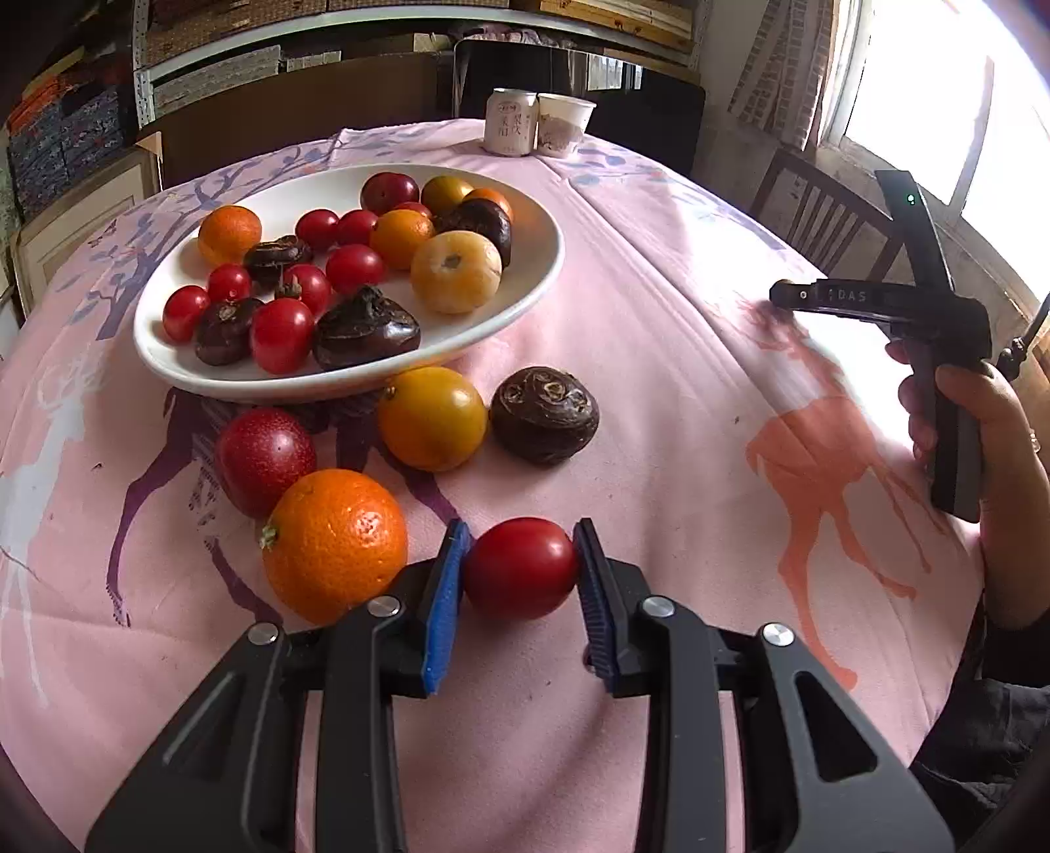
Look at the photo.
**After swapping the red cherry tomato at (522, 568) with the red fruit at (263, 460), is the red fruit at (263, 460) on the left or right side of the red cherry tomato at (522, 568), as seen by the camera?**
right

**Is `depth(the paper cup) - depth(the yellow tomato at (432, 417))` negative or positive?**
positive

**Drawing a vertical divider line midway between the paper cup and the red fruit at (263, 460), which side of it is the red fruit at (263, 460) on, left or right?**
left

